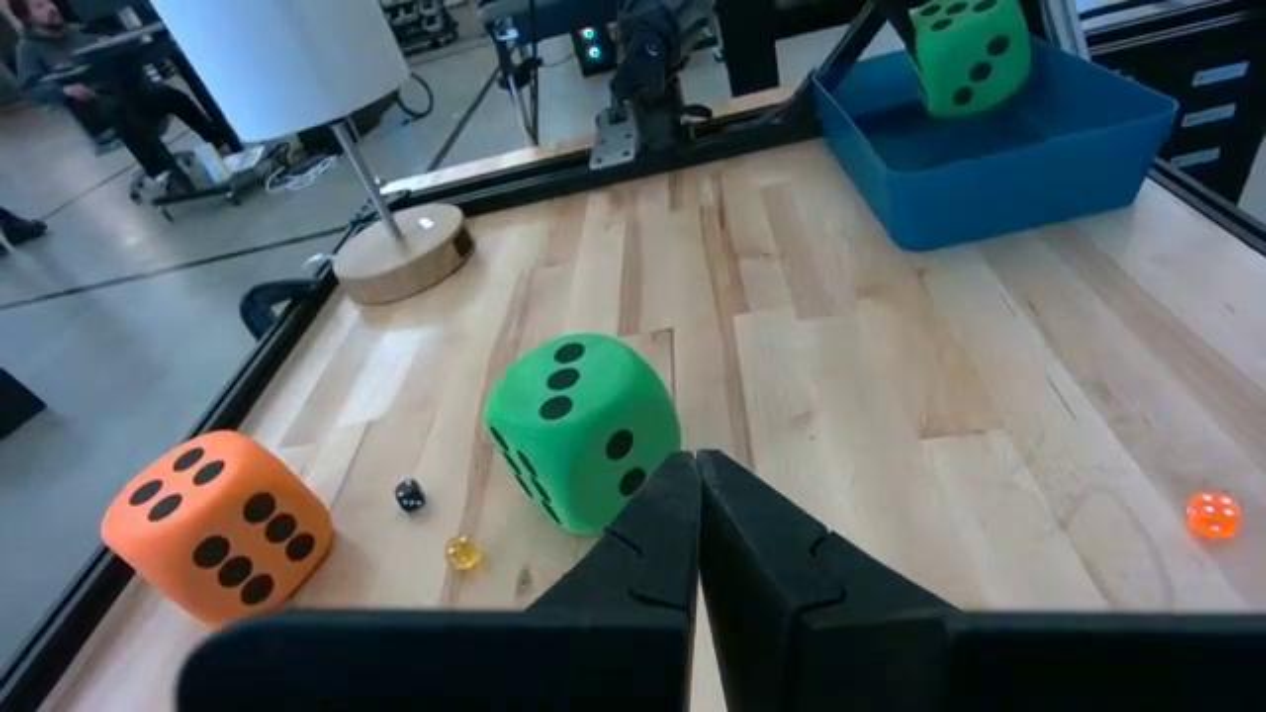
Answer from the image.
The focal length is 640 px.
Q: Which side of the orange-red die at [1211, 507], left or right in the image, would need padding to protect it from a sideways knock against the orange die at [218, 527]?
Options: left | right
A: left
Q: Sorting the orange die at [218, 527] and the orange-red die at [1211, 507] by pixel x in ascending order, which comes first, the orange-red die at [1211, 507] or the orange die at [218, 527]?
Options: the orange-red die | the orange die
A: the orange die
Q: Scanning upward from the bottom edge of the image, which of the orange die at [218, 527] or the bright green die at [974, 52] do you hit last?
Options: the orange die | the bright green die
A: the bright green die
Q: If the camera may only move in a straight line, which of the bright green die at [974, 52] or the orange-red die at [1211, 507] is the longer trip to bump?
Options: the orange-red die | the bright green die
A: the bright green die
